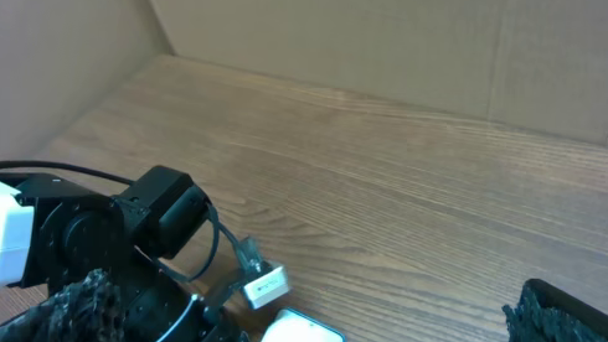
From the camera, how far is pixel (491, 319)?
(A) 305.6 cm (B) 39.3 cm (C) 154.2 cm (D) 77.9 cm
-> (B)
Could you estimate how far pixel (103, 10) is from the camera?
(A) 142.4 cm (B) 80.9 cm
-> (B)
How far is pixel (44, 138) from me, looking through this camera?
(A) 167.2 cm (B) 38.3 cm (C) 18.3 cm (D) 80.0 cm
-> (D)
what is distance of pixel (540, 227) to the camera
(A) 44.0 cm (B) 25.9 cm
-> (A)
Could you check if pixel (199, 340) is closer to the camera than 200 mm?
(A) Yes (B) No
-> (B)
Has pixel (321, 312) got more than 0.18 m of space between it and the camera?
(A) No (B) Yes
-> (B)
